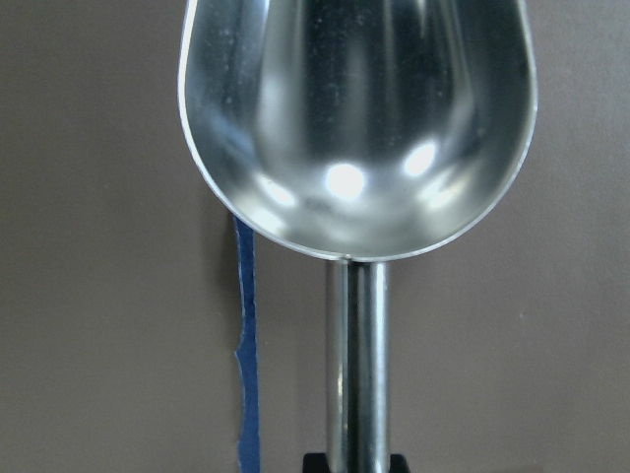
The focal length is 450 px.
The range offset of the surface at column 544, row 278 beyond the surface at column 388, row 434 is 0.086 m.
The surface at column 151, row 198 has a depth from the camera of 0.191 m.
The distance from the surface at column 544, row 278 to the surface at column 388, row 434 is 0.123 m.
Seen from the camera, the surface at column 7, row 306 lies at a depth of 0.195 m.
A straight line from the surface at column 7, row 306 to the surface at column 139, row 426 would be 0.077 m long.
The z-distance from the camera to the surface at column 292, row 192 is 0.136 m.
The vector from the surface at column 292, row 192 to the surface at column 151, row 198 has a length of 0.083 m.
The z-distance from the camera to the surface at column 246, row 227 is 0.194 m.
